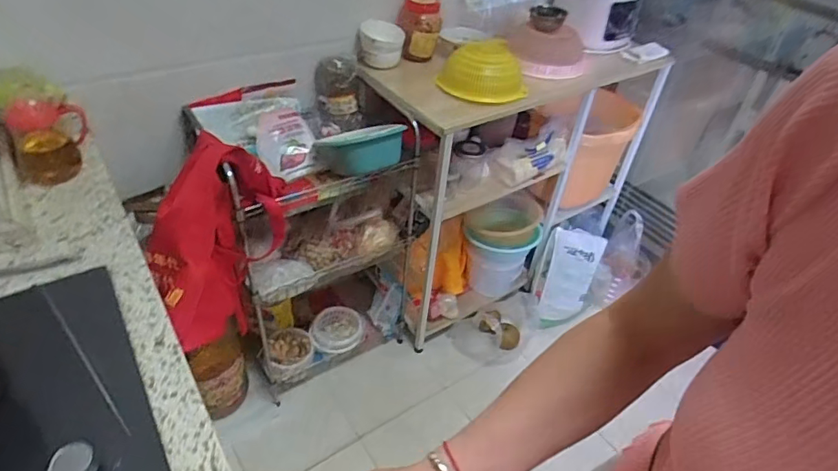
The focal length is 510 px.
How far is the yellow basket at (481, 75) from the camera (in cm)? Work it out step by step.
Opposite edges: (435, 80), (523, 80)
True span ≈ 22.1 cm
Span in pixels = 523 − 435 = 88 px
Distance = focal length × true span / span in pixels = 510 × 22.1 / 88 = 128.1 cm
